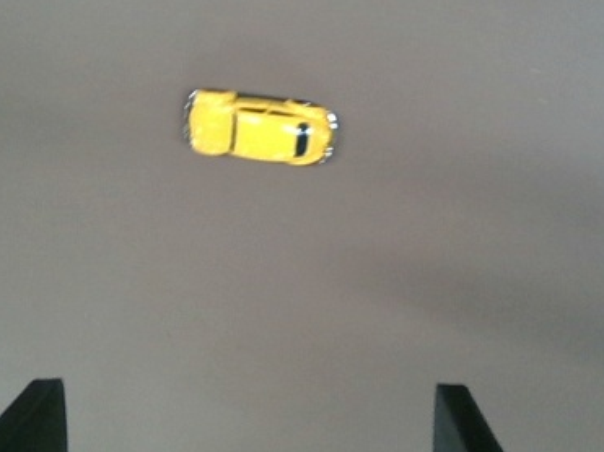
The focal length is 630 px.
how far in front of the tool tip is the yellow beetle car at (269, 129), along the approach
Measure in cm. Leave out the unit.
28.9
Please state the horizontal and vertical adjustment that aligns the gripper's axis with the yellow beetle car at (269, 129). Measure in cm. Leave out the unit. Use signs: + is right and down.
[-0.6, -5.4]
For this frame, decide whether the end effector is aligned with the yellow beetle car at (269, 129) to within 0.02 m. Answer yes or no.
no
